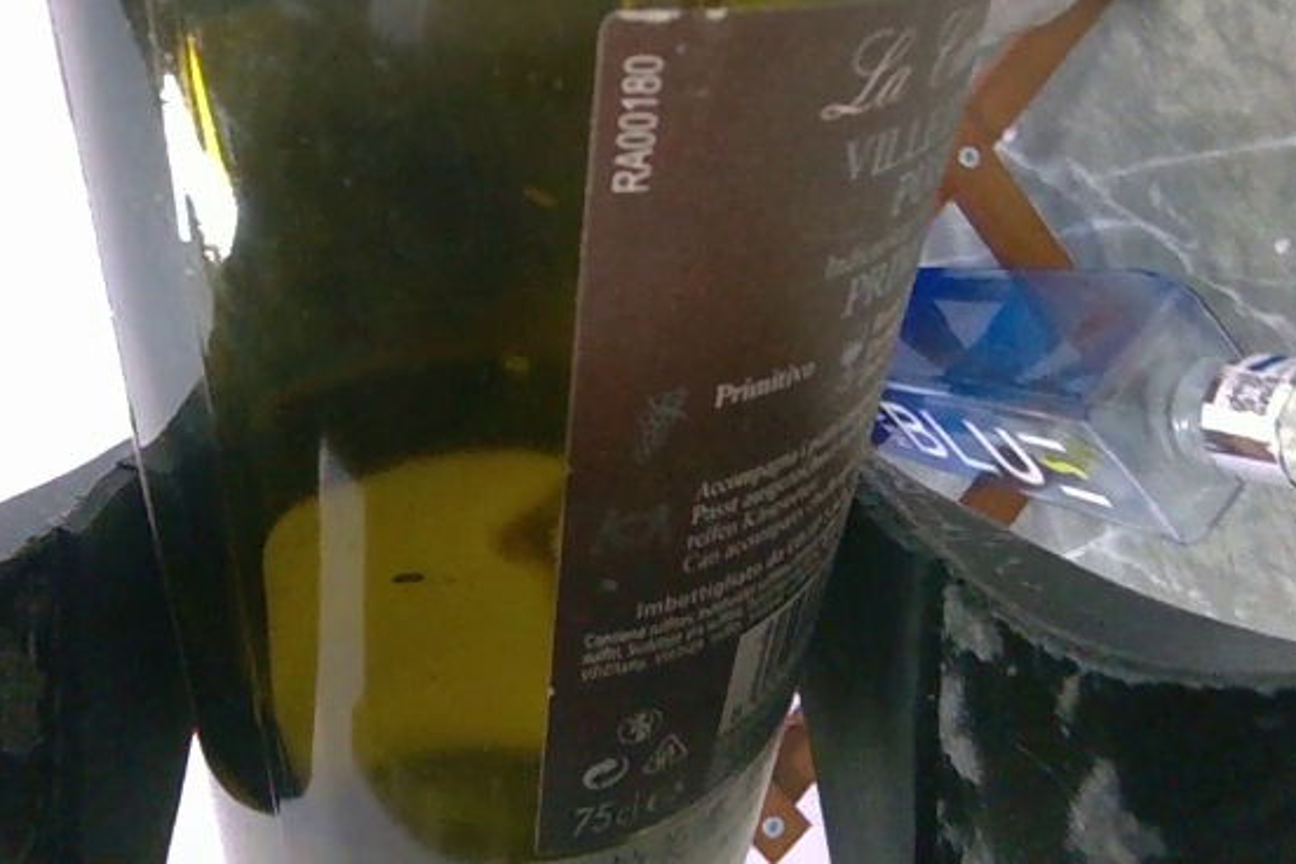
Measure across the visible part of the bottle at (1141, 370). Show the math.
True size ~ 7.5 cm
Opposite edges: (1099, 517), (1167, 280)
Size in pixels = sqrt((1167 - 1099)**2 + (517 - 280)**2) = 247 px
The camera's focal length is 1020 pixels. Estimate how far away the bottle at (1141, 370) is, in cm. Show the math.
Depth = focal length * true size / size in pixels = 1020 * 7.5 / 247 = 31.0 cm
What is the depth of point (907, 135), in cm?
6.9
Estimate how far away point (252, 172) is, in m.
0.06
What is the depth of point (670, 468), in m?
0.07
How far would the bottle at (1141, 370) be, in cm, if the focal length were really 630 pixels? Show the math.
Depth = focal length * true size / size in pixels = 630 * 7.5 / 247 = 19.1 cm
